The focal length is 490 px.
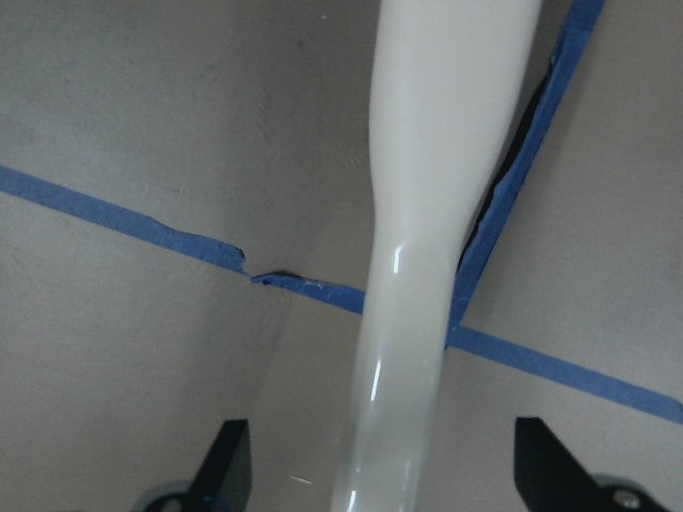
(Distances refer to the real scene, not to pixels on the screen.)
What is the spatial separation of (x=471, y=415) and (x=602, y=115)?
0.128 metres

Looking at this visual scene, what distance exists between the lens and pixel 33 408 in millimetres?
217

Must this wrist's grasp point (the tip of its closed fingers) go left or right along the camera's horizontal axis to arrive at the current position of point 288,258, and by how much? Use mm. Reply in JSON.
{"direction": "left", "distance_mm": 34}

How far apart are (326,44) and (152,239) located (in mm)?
99

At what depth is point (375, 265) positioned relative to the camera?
0.444ft

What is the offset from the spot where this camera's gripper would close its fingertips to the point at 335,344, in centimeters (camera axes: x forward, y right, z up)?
(4.3, -1.6, 2.3)

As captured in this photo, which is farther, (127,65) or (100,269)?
(100,269)

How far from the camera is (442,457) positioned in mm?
215

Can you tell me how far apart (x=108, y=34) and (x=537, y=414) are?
8.71 inches

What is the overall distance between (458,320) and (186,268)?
11.0cm

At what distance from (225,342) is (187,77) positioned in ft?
0.341

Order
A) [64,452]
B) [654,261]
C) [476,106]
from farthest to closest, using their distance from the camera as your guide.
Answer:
[64,452] > [654,261] > [476,106]

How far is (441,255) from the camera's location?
0.132m

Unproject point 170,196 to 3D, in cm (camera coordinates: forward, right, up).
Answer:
(18.7, -6.7, 2.1)

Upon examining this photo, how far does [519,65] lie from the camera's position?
0.127 meters

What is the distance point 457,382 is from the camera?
205 millimetres

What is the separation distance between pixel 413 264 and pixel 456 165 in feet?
0.091

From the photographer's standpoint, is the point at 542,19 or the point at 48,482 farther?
the point at 48,482

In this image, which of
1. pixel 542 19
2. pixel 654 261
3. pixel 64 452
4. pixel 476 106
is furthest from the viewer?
pixel 64 452

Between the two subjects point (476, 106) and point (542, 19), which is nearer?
point (476, 106)

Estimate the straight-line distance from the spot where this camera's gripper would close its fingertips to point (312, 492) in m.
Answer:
0.085

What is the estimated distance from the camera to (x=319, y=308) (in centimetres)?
19.8

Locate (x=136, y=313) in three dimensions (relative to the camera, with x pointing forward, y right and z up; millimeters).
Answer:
(202, -87, -25)

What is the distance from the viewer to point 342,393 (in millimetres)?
209

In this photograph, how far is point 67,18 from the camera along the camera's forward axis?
0.171m

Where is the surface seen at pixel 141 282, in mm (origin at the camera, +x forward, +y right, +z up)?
(198, -83, -12)

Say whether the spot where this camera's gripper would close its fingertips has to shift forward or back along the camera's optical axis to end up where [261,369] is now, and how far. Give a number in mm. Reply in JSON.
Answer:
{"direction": "forward", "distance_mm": 47}
